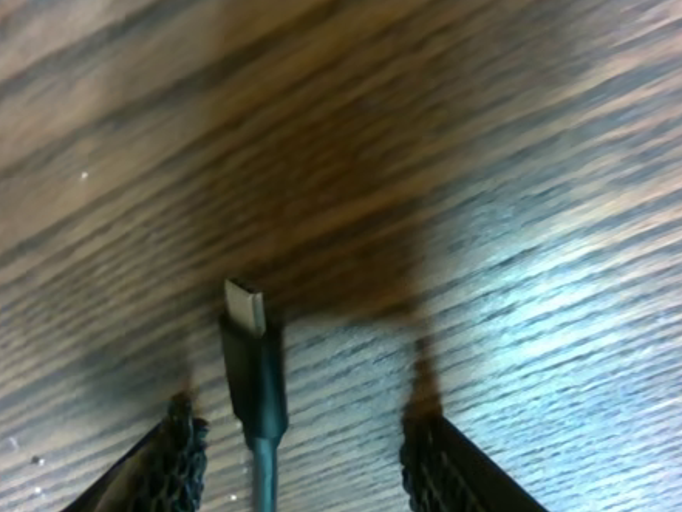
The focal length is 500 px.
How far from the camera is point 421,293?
0.271 ft

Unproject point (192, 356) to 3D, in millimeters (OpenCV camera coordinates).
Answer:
(-26, 18, 88)

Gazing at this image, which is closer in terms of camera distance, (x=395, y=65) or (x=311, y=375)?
(x=395, y=65)

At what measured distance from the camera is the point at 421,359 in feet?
0.29

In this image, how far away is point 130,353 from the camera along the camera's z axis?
0.289 ft

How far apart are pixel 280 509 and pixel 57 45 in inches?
3.75

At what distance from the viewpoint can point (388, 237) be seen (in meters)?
0.08

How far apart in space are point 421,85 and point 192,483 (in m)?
0.07

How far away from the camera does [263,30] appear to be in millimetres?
65

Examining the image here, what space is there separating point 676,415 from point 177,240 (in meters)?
0.10

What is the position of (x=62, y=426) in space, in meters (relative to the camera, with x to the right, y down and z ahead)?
(-0.055, 0.033, 0.096)

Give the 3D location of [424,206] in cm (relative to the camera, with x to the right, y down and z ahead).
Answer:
(1.2, -0.7, 7.6)

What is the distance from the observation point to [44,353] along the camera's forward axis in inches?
3.46

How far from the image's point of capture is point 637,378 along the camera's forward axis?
0.297ft

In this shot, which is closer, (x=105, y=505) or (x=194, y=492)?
(x=105, y=505)

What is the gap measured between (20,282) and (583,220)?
9.1 cm

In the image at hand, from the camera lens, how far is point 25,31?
0.07 meters

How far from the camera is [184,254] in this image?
0.08m

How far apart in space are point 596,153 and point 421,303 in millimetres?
34

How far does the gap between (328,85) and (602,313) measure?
5.8 cm

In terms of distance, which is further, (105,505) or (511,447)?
(511,447)
